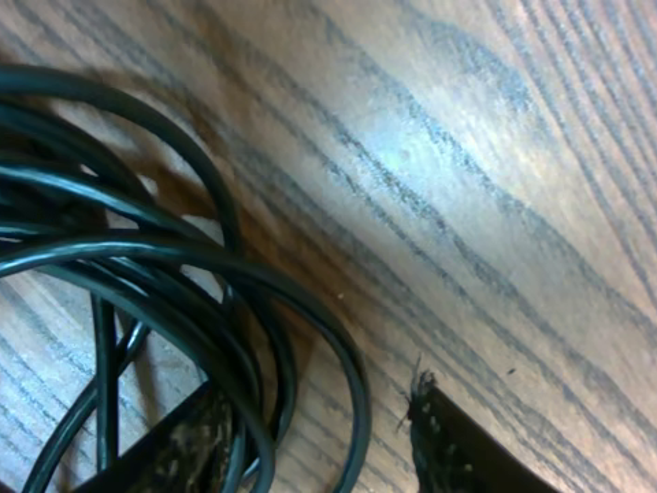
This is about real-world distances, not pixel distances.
The Euclidean distance from point column 127, row 54 to point column 512, row 92 measures 88mm.
Relative to the camera, point column 393, row 438 sits at a depth of 125mm.
The actual distance between point column 524, row 437 and point column 656, row 455 is close to 46mm.
